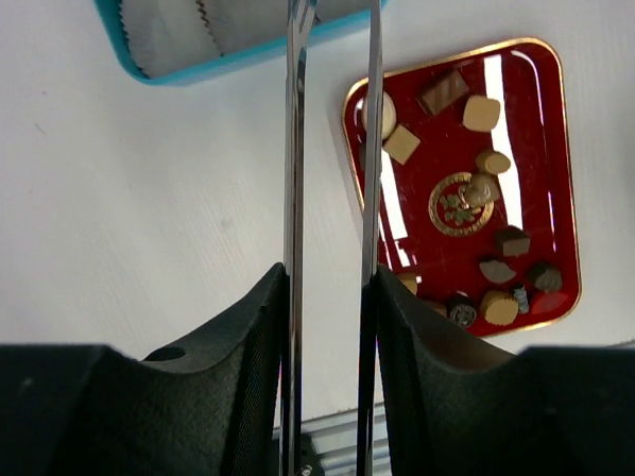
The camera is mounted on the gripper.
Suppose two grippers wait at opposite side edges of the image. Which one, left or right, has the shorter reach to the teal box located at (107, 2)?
left
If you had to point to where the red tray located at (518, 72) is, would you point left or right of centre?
right
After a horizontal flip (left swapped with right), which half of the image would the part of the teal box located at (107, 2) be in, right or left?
right
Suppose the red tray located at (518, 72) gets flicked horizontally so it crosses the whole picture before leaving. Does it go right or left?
left
